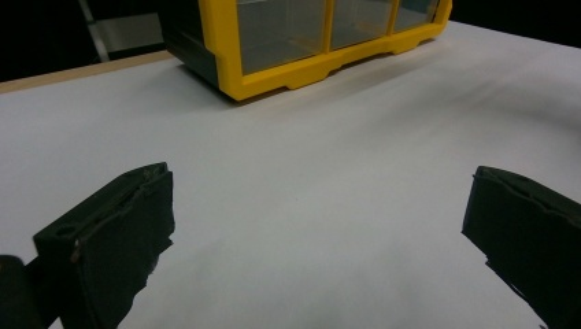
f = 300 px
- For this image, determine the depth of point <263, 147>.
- 10 inches
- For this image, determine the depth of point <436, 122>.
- 11 inches
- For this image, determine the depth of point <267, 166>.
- 9 inches
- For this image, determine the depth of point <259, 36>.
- 11 inches
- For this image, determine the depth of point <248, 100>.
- 12 inches
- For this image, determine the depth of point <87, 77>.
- 13 inches
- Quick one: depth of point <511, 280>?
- 3 inches
